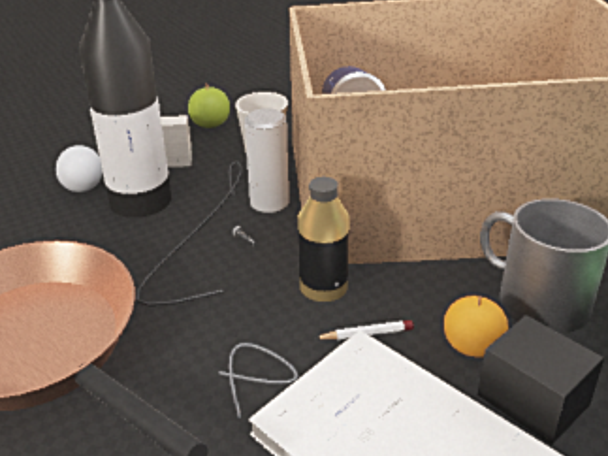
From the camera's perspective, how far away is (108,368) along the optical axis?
700 millimetres

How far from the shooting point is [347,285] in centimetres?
79.8

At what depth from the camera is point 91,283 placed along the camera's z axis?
2.604 feet

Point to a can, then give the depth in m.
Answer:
(268, 159), 0.871 m

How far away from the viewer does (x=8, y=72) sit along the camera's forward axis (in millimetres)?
1354

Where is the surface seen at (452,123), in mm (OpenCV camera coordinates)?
(153, -110, 737)

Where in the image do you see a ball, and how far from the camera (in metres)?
(80, 168), 0.932 metres

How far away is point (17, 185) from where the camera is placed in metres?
0.99

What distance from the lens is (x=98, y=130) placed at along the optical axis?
0.85 metres

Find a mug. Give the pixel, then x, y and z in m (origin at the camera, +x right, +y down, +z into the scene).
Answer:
[546,270], at (0.233, 0.040, 0.703)

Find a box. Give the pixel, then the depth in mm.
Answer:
(539, 377), 613 mm

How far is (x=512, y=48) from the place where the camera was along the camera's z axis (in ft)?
3.30

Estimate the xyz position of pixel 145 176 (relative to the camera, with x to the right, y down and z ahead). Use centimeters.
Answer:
(-21.0, -6.9, 88.9)

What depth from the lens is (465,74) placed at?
3.361 ft

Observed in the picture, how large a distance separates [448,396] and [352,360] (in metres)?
0.09
